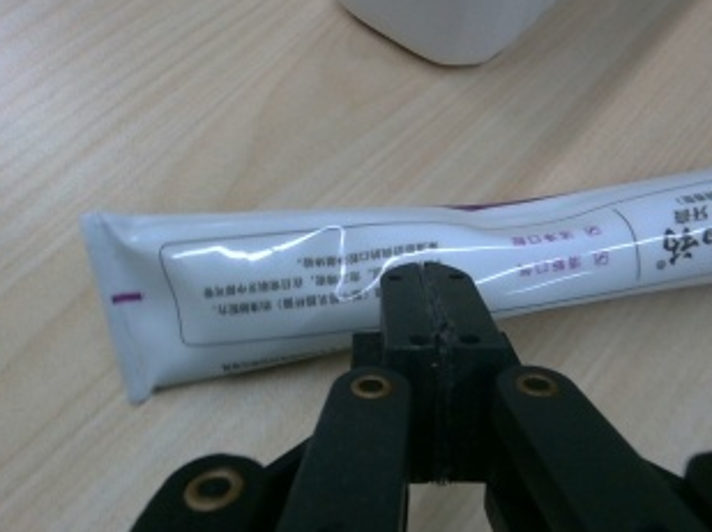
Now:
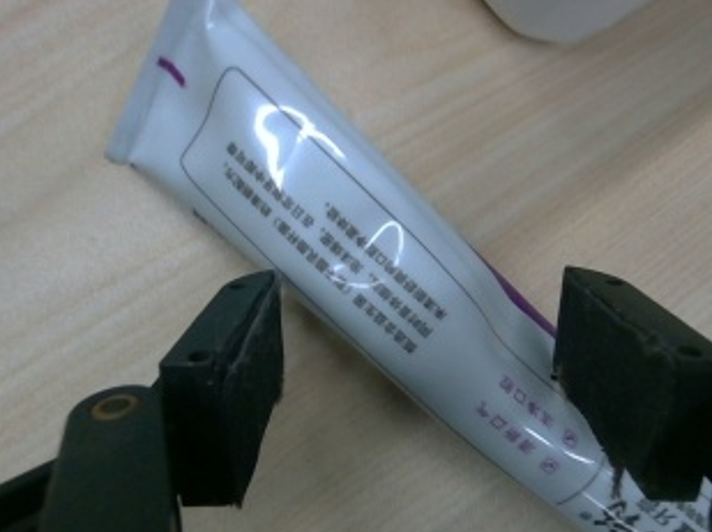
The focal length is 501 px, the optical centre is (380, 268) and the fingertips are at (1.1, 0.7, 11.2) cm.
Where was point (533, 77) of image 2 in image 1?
[472, 91]
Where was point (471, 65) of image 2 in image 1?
[420, 97]
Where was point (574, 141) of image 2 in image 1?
[521, 126]
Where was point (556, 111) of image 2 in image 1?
[498, 110]
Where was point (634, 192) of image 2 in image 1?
[589, 146]
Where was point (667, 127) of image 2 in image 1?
[596, 96]
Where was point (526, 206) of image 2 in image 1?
[500, 179]
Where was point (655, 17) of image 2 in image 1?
[552, 29]
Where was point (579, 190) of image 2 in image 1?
[540, 157]
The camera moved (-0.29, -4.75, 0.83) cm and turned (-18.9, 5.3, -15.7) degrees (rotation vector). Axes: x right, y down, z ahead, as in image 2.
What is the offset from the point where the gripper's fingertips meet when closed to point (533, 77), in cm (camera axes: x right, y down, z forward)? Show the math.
Match in image 1: (472, 91)
Lens distortion: small
Corrected for the turn = (472, 91) rotated by (18.9, -5.3, 15.7) degrees = (514, -86)
Shift in y = -86 - 77 = -163 px
Pixels from centre = -86 - 268 = -354 px
Depth = (focal length * move down - pixels from centre * move ahead) / shift = (501 * (-4.75) - (-354) * 0.83) / (-163) = (-2379.75 - (-293.82)) / (-163) = -2085.93 / (-163) = 12.8 cm
Right of the camera = (x - centre x) * depth / focal length = (533 - 380) * 12.8 / 501 = 3.9 cm
Down from the camera = (y - centre y) * depth / focal length = (77 - 268) * 12.8 / 501 = -4.9 cm
From the fingertips = (right, down, depth) - fingertips = (3.9, -4.9, 12.8) - (1.1, 0.7, 11.2) = (2.8, -5.6, 1.6) cm
Between the fingers? no
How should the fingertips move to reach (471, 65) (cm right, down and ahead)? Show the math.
Match in image 1: (420, 97)
Lens distortion: small
Corrected for the turn = (420, 97) rotated by (18.9, -5.3, 15.7) degrees = (455, -100)
Shift in y = -100 - 65 = -165 px
Pixels from centre = -100 - 268 = -368 px
Depth = (focal length * move down - pixels from centre * move ahead) / shift = (501 * (-4.75) - (-368) * 0.83) / (-165) = (-2379.75 - (-305.44)) / (-165) = -2074.31 / (-165) = 12.6 cm
Right of the camera = (x - centre x) * depth / focal length = (471 - 380) * 12.6 / 501 = 2.3 cm
Down from the camera = (y - centre y) * depth / focal length = (65 - 268) * 12.6 / 501 = -5.1 cm
From the fingertips = (right, down, depth) - fingertips = (2.3, -5.1, 12.6) - (1.1, 0.7, 11.2) = (1.2, -5.8, 1.4) cm
Between the fingers? no
